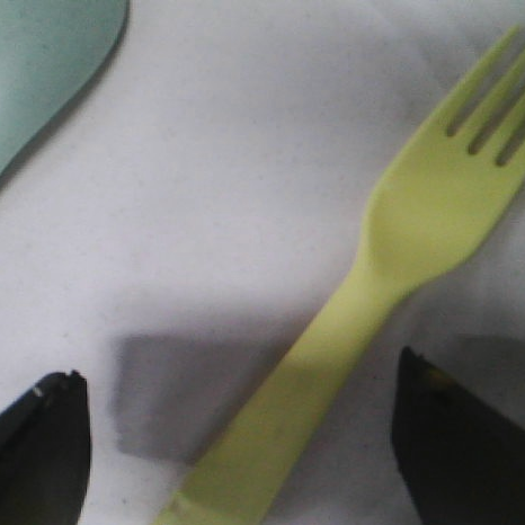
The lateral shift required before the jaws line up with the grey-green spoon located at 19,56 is 50 mm left.
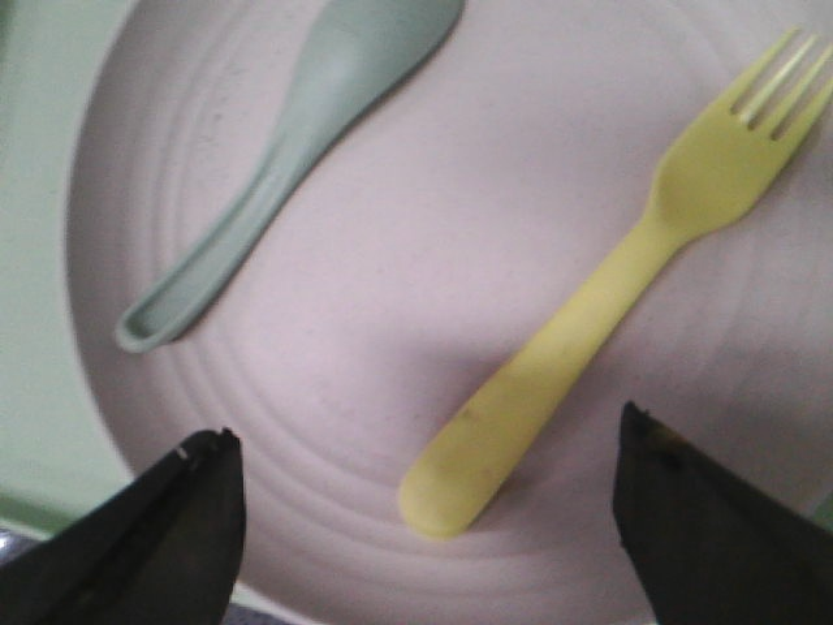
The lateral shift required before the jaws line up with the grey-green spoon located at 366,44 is 17 mm left.
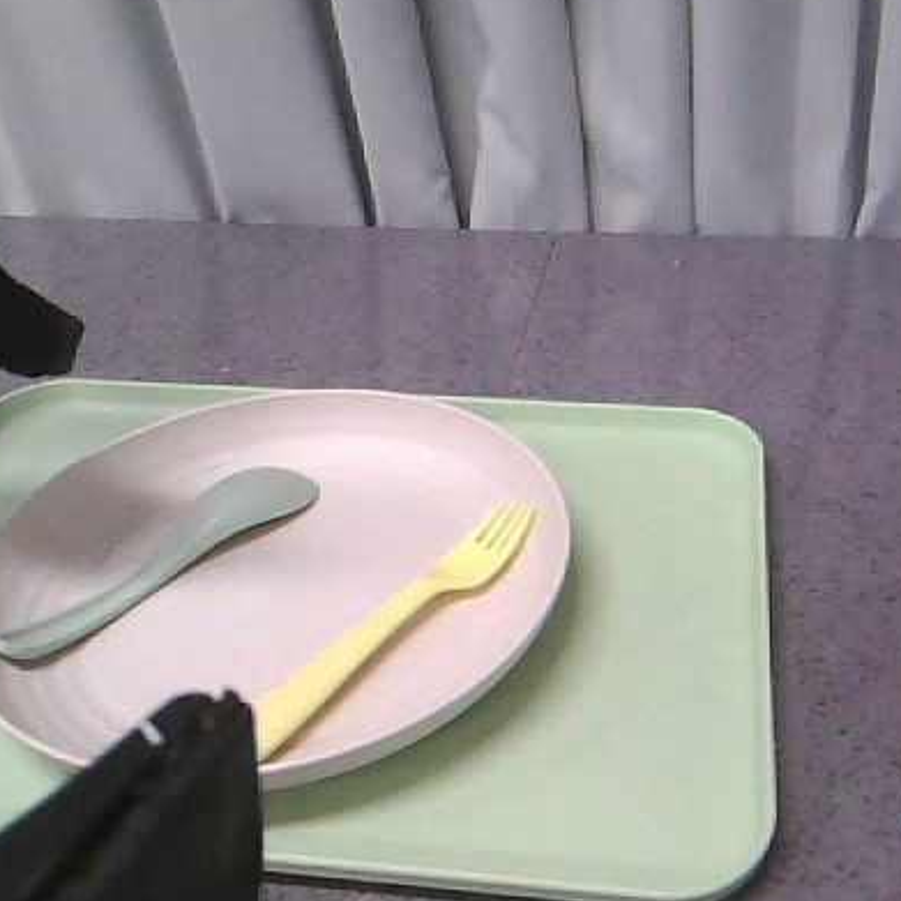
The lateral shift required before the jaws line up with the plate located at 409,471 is 72 mm left.
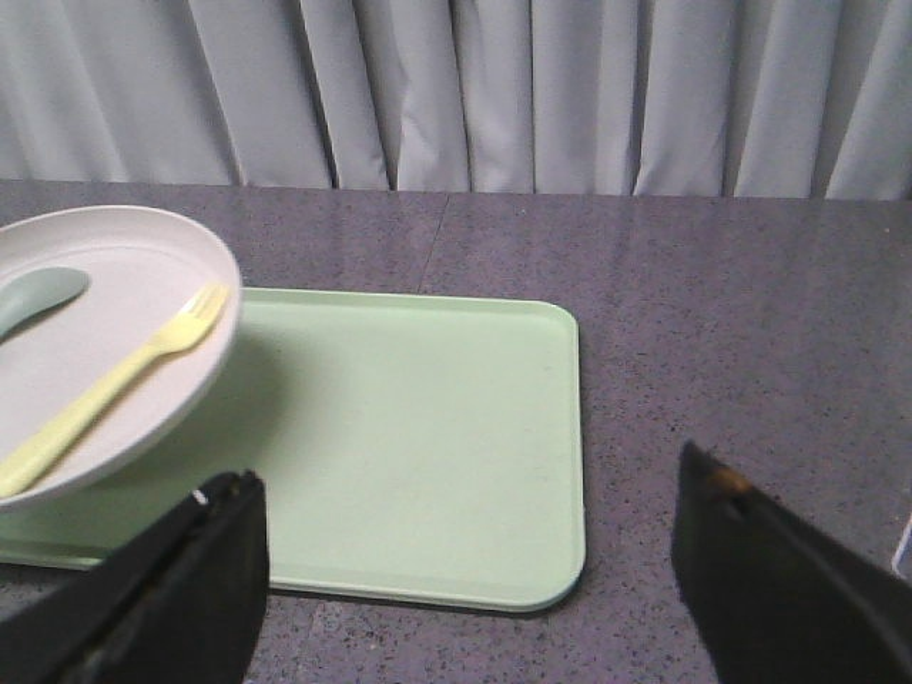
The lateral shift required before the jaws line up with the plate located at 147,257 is 207 mm left.
